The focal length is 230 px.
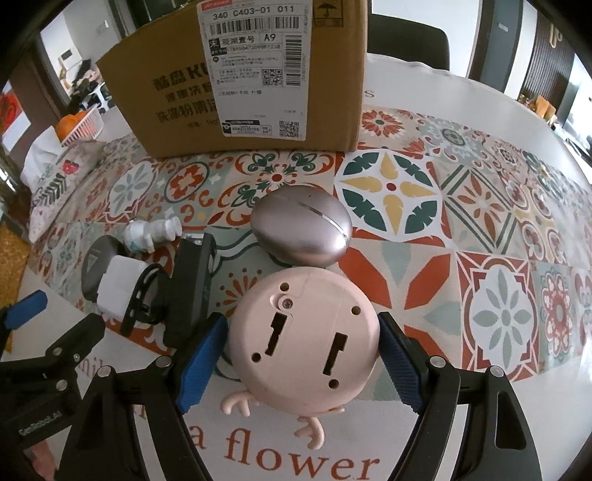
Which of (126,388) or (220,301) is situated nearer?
(126,388)

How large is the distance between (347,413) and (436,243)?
0.123m

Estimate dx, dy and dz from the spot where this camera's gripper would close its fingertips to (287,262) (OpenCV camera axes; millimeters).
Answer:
(-8, -32, 3)

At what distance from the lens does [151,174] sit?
0.682 ft

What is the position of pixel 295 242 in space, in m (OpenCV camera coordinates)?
(-0.002, -0.007, 0.124)

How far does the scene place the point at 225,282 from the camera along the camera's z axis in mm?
142

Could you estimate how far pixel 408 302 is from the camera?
124 millimetres

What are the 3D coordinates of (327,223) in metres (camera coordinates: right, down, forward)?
(0.015, -0.017, 0.122)

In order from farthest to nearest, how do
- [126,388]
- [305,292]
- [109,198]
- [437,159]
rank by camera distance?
[109,198] > [437,159] > [305,292] > [126,388]

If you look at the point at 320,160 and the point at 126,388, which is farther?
the point at 320,160

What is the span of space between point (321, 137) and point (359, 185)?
1.97 inches

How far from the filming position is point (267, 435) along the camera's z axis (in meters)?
0.098

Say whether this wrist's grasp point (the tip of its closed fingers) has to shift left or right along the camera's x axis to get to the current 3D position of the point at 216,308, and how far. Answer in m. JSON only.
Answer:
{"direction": "left", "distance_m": 0.053}

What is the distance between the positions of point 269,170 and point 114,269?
0.479 ft

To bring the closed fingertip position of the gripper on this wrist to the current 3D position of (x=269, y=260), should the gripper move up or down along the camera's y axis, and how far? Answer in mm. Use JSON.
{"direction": "up", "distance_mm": 33}

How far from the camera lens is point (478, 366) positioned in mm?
98

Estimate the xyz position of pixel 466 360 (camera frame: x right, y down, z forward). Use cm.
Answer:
(10.3, 6.5, 10.2)

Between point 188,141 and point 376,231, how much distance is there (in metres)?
0.196

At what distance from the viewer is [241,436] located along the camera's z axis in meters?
0.098

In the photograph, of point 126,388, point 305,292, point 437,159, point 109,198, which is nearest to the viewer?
point 126,388

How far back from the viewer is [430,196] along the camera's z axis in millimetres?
156

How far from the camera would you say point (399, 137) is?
0.192 m

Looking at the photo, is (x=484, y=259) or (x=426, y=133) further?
(x=426, y=133)

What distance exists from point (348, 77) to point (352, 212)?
96 mm

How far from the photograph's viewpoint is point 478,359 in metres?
0.100

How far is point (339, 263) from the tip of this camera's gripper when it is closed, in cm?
4.1

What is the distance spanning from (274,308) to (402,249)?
0.307ft
